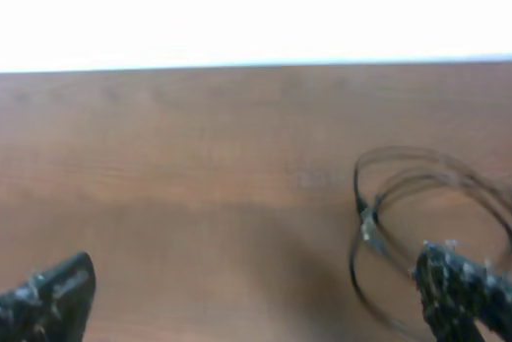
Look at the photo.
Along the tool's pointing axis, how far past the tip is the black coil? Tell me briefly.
0.316 metres or so.

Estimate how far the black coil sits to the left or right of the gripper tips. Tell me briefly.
Around 0.261 metres right.

